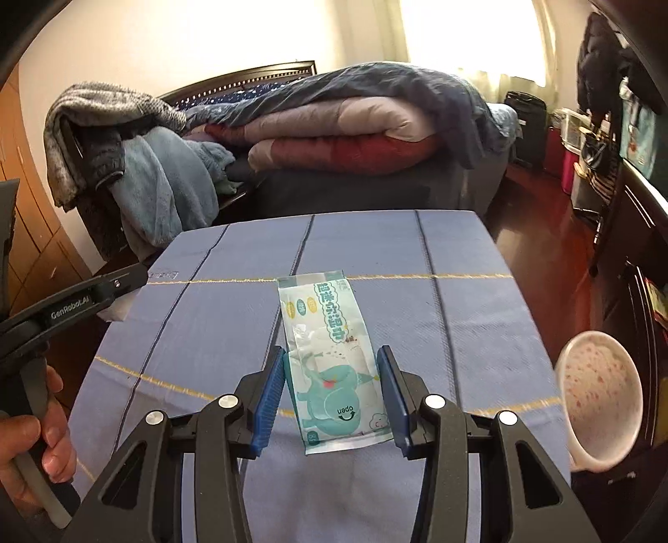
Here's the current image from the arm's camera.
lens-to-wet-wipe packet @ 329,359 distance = 113 mm
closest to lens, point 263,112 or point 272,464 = Point 272,464
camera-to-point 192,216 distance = 589 mm
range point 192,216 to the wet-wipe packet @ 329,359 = 638 mm
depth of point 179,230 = 553 mm
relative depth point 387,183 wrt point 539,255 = -478 mm
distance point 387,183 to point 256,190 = 474 mm
